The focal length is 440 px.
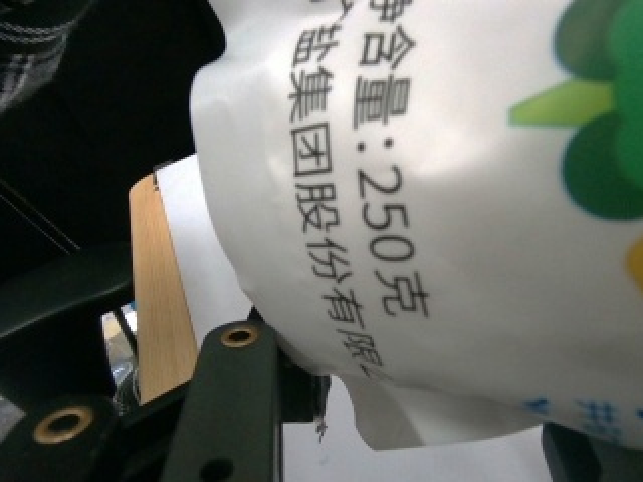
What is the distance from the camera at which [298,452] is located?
6.54 inches

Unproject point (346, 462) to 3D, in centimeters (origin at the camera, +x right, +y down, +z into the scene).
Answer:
(0.9, 8.0, 15.8)

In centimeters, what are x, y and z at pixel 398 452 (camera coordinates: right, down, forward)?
(2.8, 7.6, 15.4)

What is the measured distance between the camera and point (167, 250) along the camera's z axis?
32.1cm

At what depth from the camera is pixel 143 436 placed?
0.076m

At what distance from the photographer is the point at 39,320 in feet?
1.144

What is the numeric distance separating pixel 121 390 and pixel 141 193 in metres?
0.175

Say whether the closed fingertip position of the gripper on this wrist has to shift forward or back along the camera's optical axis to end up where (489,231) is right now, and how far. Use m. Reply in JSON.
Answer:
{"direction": "back", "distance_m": 0.063}

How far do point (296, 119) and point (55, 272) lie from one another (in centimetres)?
40.1

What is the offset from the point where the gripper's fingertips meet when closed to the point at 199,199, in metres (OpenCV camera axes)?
(-0.109, -0.038, 0.230)

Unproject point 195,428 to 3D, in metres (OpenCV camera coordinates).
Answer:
(-0.018, 0.027, 0.063)

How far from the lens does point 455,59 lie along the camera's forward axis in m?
0.049

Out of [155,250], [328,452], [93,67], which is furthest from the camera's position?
[93,67]

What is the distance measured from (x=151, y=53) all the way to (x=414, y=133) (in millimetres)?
987

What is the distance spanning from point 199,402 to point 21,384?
38.0cm

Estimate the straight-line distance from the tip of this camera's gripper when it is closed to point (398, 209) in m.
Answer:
0.059

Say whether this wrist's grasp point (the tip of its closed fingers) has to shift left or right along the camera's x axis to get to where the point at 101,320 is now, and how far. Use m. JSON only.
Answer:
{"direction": "left", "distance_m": 0.199}

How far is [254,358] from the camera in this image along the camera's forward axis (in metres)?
0.078

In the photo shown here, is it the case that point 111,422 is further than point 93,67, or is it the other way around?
point 93,67

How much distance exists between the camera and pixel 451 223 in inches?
1.99

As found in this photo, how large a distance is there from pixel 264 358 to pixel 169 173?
1.157 ft

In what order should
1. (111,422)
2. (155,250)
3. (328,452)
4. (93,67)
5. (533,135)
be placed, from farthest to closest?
1. (93,67)
2. (155,250)
3. (328,452)
4. (111,422)
5. (533,135)

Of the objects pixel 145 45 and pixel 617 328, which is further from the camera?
pixel 145 45

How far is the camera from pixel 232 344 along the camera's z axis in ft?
0.270

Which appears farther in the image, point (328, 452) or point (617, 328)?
point (328, 452)

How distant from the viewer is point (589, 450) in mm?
60

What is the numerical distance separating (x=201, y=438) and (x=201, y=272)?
0.720 feet
